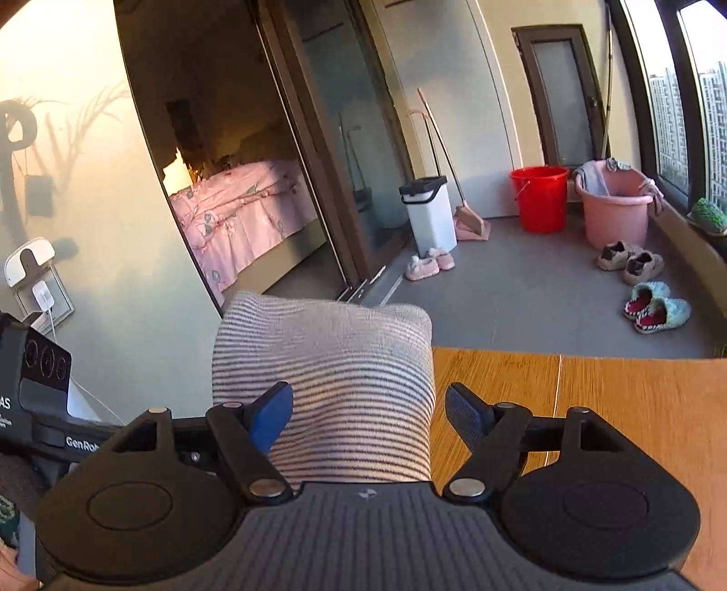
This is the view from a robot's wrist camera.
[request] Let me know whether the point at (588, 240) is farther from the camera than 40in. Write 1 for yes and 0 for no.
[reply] 1
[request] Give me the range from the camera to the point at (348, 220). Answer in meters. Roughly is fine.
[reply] Depth: 1.41m.
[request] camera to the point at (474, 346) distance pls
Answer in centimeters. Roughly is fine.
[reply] Close to 106cm.
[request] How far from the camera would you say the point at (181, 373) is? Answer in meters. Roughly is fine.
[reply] Roughly 0.67m from the viewpoint.
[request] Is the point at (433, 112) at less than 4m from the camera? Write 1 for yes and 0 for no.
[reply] 1
